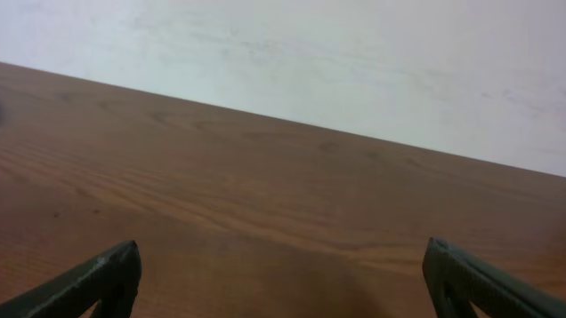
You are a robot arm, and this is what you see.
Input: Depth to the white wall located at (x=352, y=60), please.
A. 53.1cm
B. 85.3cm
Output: A.
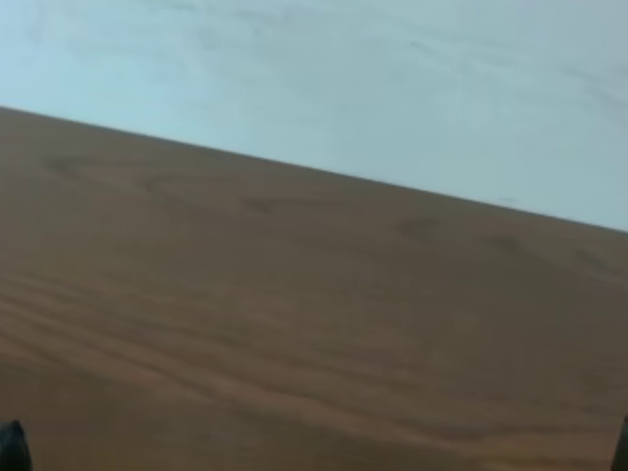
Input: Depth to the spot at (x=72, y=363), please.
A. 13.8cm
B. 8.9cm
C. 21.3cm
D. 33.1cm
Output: D.
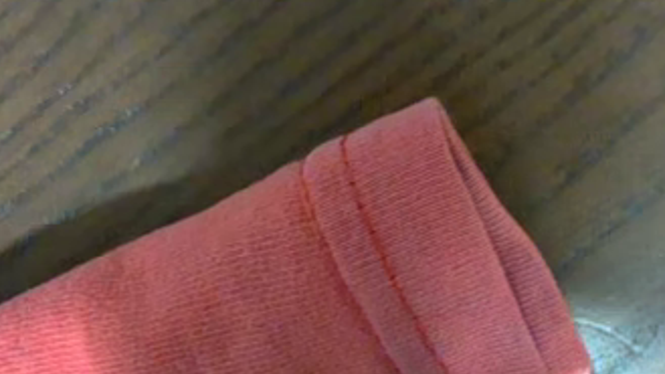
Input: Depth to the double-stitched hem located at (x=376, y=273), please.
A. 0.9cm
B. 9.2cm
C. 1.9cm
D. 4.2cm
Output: B.
